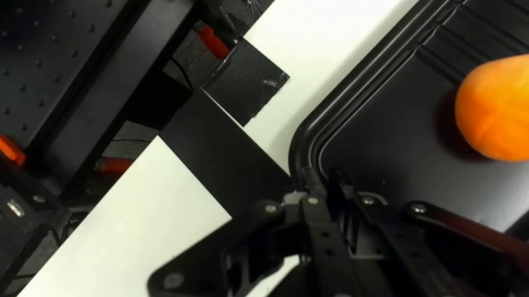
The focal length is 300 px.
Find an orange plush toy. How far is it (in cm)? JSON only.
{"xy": [498, 109], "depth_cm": 15.1}
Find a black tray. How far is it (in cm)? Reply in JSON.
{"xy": [372, 136], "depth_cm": 19.8}
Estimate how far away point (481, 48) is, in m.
0.188
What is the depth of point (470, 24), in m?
0.191
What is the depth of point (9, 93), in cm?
26.7
